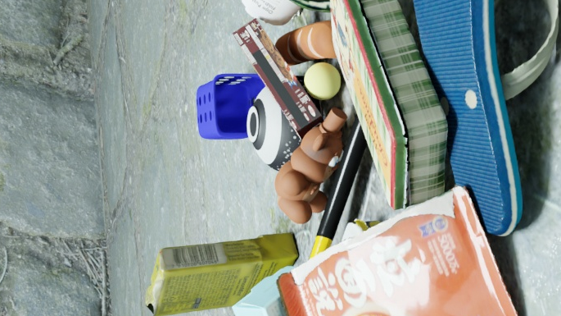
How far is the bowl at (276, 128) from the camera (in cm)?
91.1
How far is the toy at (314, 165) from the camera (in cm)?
81.7
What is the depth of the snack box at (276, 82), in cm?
84.0
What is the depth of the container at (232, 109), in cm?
105.8
